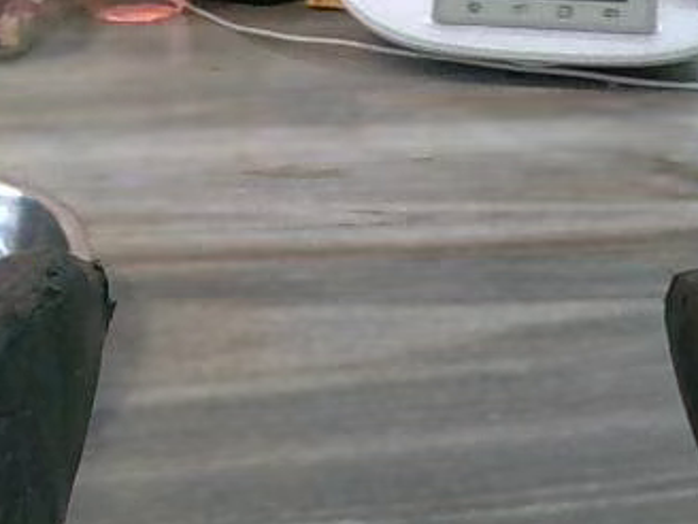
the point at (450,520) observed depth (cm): 20.8
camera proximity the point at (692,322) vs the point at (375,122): point at (692,322)
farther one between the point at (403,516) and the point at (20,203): point at (20,203)
